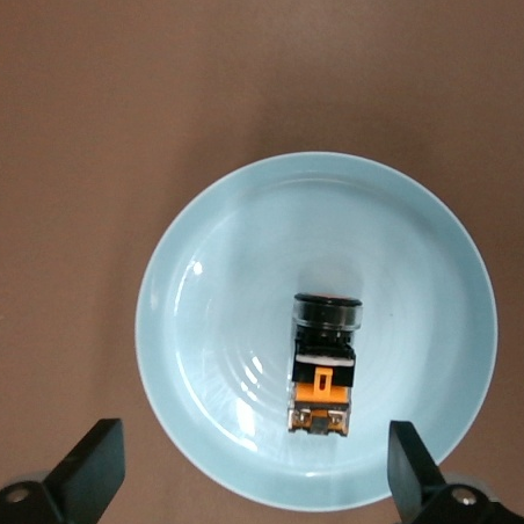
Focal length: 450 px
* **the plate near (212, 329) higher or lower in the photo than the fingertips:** Higher.
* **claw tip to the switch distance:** 6.1 centimetres.
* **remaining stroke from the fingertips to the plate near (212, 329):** 8.3 centimetres.
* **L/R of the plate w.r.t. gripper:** Left.
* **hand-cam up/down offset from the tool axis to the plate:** 2.6 centimetres up.
